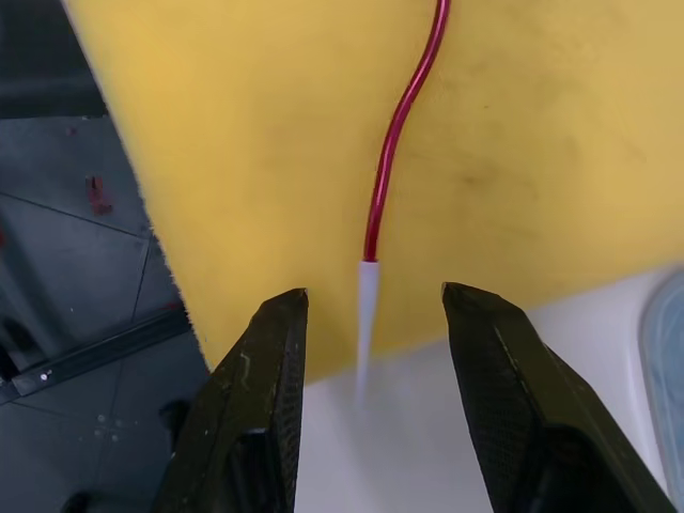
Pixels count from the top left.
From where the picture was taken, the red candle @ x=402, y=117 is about 0.109 m away.
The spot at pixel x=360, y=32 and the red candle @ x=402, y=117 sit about 0.023 m from each other.
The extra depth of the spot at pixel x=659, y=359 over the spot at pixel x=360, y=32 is 0.033 m.
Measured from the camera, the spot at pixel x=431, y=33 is 0.105 m away.
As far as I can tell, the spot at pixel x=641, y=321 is 0.136 m from the camera.
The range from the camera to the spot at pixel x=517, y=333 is 0.071 m.
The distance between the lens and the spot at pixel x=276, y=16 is 0.104 m.
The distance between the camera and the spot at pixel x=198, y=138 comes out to 0.109 m.
